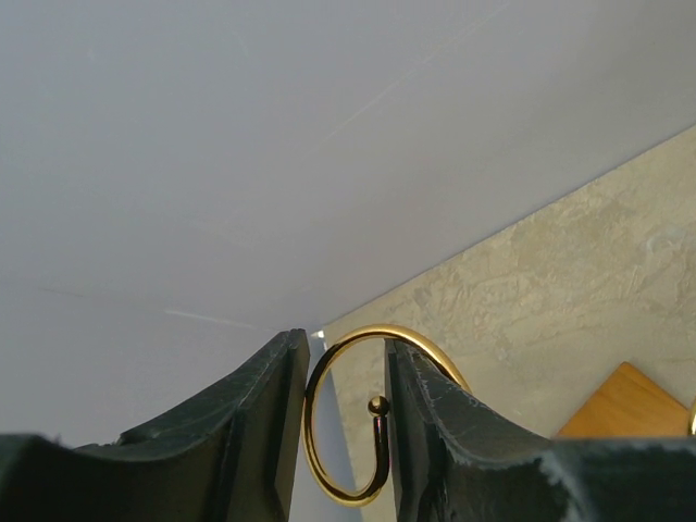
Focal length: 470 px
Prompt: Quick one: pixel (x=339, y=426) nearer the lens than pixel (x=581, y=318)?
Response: No.

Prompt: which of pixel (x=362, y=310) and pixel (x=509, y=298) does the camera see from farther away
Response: Pixel (x=362, y=310).

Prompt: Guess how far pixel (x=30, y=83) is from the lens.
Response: About 9.9 inches.

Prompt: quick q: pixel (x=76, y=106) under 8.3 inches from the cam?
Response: No.

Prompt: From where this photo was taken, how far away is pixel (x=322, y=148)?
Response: About 13.3 inches.

